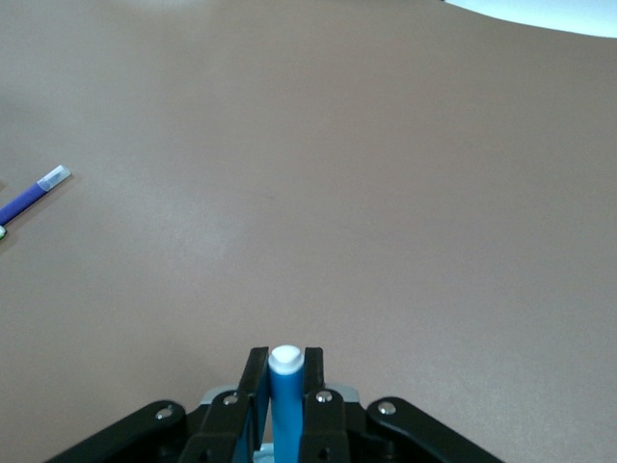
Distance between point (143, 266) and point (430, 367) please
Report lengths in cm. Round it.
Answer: 28 cm
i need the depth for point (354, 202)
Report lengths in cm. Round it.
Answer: 35 cm
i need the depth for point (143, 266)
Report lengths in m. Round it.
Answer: 0.37 m
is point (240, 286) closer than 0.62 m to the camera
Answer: yes
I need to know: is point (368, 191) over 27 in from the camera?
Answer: no
